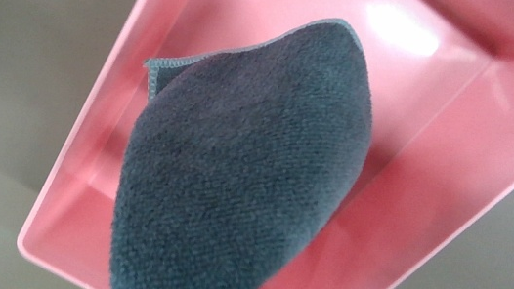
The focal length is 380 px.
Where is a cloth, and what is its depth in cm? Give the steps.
Location: (239, 197)
Endpoints: (121, 171), (328, 219)
Size in pixels = √((328 - 121)² + (219 - 171)²) = 212 px
Actual size ≈ 7.2 cm
Distance from the camera = focal length × actual size / size in pixels = 380 × 7.2 / 212 = 12.9 cm
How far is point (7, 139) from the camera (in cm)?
36.0
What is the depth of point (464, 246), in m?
0.369
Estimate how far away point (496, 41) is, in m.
0.269
